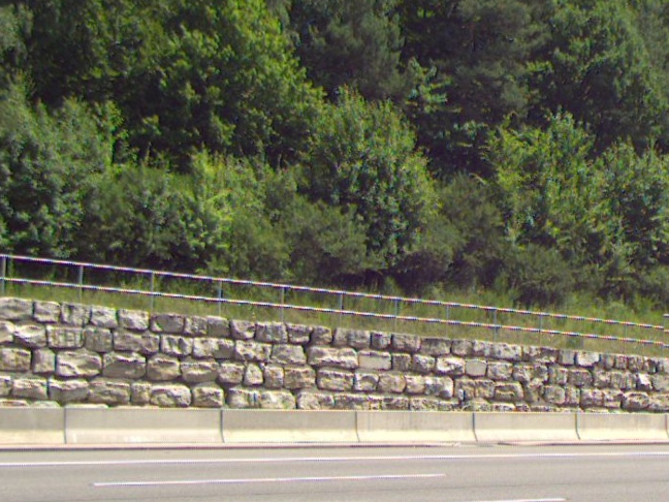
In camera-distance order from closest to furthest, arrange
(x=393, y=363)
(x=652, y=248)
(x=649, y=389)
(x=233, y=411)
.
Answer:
(x=233, y=411)
(x=393, y=363)
(x=649, y=389)
(x=652, y=248)

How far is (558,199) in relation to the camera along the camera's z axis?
134ft

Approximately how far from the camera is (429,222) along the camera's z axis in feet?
122

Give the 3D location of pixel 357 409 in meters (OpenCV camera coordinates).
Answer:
(0.59, 3.80, 25.16)

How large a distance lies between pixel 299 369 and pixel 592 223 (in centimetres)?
1819

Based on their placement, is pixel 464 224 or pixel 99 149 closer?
pixel 99 149

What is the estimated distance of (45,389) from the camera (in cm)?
2556

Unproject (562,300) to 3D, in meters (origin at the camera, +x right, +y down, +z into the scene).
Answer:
(8.97, 1.83, 39.51)

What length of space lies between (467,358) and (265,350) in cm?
676

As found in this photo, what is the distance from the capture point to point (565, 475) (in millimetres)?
15852

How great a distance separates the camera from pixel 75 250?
3127 cm

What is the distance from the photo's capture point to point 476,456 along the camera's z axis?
64.6ft

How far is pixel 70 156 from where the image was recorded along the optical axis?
102ft

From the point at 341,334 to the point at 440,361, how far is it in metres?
3.41

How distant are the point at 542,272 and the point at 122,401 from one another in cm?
2077

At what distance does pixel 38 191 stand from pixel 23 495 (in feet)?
61.6

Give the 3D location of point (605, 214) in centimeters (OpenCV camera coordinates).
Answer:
(1145, -150, 4262)

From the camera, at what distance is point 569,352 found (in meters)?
33.5

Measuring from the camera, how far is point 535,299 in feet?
127

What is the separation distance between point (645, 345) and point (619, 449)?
48.1 ft

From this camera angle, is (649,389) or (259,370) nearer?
(259,370)

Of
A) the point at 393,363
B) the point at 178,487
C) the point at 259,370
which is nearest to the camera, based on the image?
the point at 178,487

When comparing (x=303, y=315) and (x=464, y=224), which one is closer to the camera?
(x=303, y=315)
